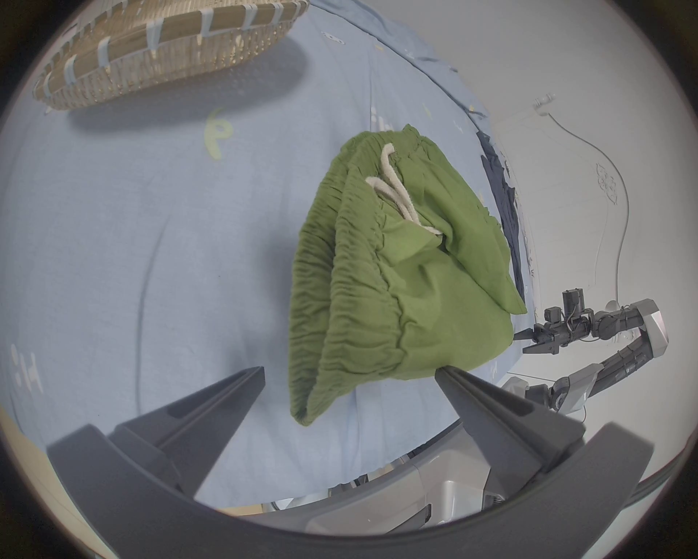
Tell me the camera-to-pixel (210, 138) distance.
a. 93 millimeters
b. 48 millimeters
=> a
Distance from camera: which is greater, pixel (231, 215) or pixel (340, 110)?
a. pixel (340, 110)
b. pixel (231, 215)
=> a
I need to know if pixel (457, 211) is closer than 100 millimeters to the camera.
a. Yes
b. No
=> b
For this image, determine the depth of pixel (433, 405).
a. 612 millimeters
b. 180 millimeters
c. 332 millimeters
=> b
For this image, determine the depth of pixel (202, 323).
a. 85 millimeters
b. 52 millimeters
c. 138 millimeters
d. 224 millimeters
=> a
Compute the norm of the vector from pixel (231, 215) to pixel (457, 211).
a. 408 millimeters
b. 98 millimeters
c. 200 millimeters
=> c
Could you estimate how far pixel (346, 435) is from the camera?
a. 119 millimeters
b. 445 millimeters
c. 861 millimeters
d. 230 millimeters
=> a
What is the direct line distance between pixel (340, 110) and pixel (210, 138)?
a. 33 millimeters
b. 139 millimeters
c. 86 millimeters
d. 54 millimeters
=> b
